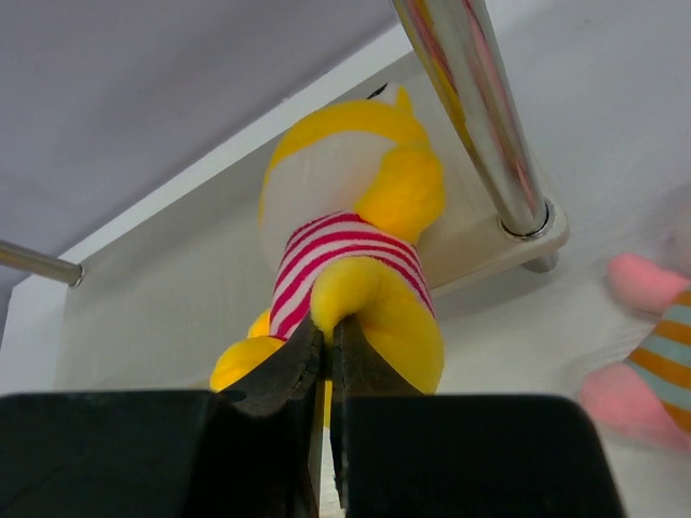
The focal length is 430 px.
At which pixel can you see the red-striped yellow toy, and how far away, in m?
(351, 205), 0.197 m

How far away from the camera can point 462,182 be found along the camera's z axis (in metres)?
0.276

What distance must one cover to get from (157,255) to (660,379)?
410 mm

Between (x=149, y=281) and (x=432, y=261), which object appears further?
(x=149, y=281)

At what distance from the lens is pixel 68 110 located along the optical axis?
469mm

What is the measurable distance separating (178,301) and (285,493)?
1.153ft

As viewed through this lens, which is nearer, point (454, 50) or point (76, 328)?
point (454, 50)

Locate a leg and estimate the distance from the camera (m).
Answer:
(475, 120), 0.164 m

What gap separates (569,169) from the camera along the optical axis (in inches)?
12.17

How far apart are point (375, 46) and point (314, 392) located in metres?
0.469

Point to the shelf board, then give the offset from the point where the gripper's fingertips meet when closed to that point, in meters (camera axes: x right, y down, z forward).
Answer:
(151,292), offset (-0.182, 0.010, 0.257)

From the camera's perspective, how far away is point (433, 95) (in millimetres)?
313

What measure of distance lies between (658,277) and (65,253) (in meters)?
0.754

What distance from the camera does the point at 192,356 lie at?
0.347 metres

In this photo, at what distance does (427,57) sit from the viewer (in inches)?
5.53

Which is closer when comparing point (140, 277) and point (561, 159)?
point (561, 159)

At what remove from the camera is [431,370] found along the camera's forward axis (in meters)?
0.141

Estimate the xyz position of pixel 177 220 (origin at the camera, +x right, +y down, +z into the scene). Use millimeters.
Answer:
(-170, -41, 425)

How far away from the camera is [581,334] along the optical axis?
0.880 feet

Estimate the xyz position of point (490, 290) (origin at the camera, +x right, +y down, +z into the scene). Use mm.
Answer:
(103, 21, 308)
